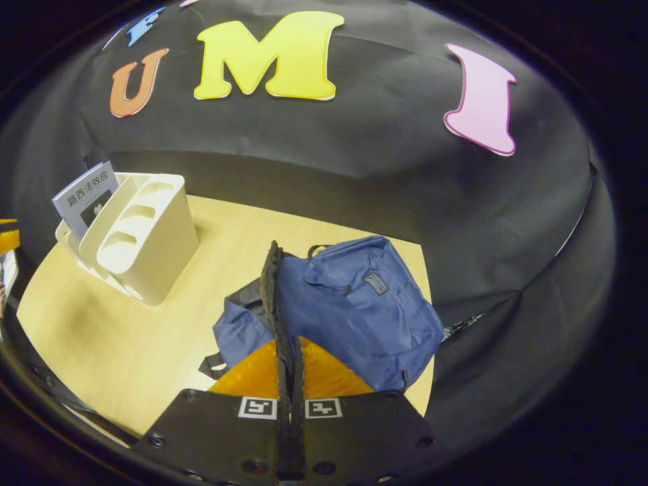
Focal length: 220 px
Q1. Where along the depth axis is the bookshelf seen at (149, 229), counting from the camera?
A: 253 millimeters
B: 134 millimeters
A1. A

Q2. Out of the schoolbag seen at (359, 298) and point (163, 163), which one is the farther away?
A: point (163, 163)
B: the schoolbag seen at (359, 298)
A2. A

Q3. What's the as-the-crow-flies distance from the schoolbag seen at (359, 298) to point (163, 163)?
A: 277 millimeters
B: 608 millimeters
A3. B

